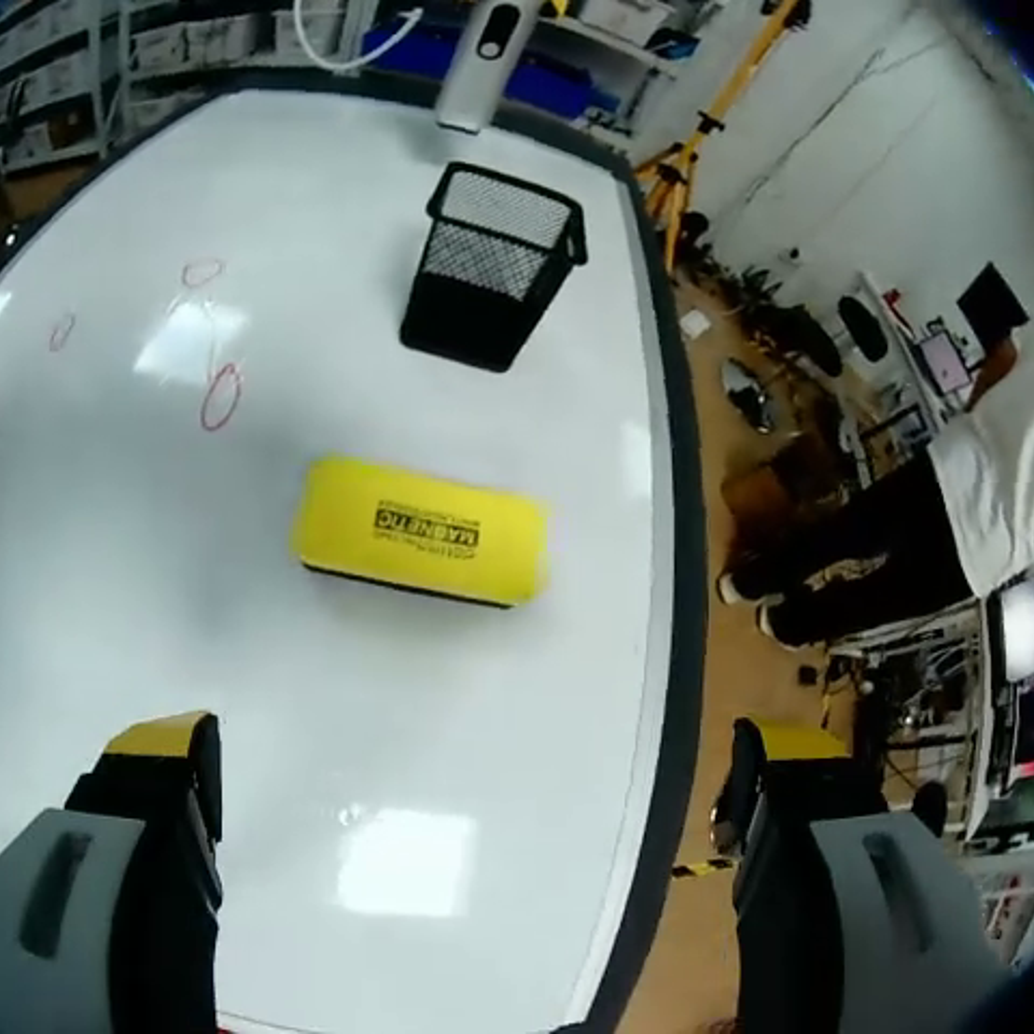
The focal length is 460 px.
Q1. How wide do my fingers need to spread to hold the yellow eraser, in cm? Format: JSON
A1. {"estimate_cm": 5.0}

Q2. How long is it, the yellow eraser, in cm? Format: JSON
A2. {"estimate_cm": 10.9}

